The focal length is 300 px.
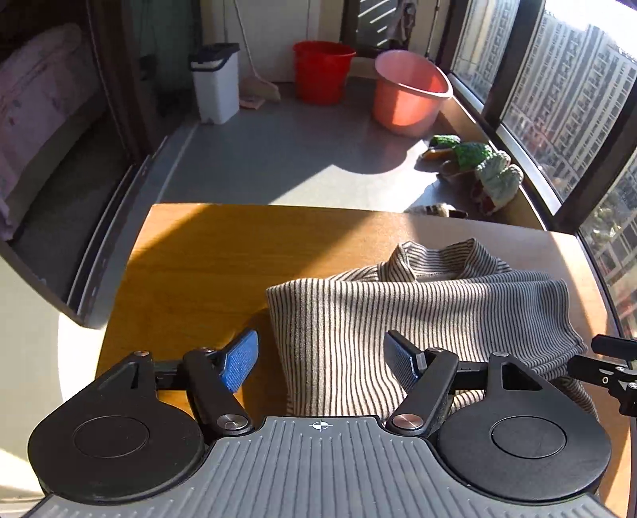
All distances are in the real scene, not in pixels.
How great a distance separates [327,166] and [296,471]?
117.4 centimetres

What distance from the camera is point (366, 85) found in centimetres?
164.1

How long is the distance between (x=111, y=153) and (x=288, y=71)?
110.7 centimetres

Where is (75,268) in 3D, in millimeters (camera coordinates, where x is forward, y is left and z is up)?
(718, 819, -13)

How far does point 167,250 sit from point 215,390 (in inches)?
8.86

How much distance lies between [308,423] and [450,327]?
0.160 meters

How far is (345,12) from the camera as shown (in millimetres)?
1273

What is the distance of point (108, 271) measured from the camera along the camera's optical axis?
2.501ft

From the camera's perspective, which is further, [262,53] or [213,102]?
[262,53]

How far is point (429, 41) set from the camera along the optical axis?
1366 millimetres

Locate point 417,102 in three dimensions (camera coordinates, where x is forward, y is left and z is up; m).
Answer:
(1.168, -0.425, 0.740)

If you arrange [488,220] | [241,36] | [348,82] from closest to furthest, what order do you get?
[488,220] → [241,36] → [348,82]

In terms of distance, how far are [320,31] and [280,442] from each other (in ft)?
6.340

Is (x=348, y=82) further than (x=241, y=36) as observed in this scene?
Yes

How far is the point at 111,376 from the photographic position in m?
0.070

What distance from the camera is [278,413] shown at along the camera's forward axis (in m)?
0.190

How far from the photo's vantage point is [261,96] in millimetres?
1421

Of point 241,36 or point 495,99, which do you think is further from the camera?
point 241,36

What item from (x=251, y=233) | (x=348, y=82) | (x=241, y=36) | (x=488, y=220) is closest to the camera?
(x=251, y=233)

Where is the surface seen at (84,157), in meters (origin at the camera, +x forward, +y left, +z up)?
(1.037, 1.188, 0.526)

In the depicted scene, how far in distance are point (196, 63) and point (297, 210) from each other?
1232 mm

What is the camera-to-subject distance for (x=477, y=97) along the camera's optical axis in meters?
1.288

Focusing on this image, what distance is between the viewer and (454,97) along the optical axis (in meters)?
1.328
